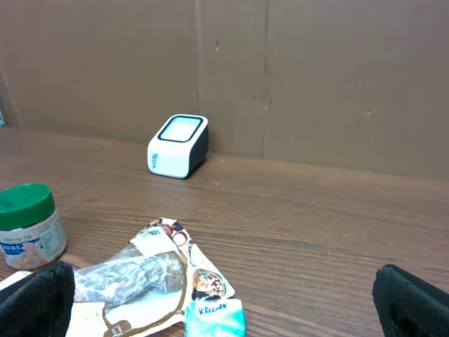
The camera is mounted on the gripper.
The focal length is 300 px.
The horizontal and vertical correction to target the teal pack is 0.016 m left and 0.159 m down.
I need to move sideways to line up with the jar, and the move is 0.229 m left.
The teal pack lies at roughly 0.266 m from the camera.
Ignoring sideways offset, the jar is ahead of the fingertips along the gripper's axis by 0.203 m.
